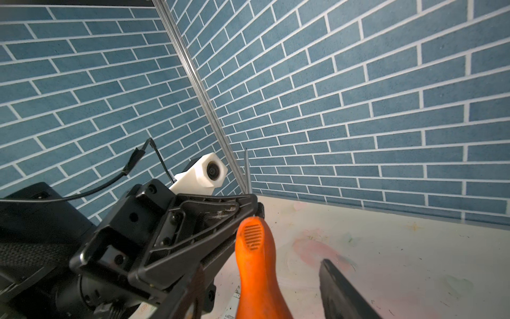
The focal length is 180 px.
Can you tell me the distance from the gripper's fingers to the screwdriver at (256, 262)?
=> 0.2 in.
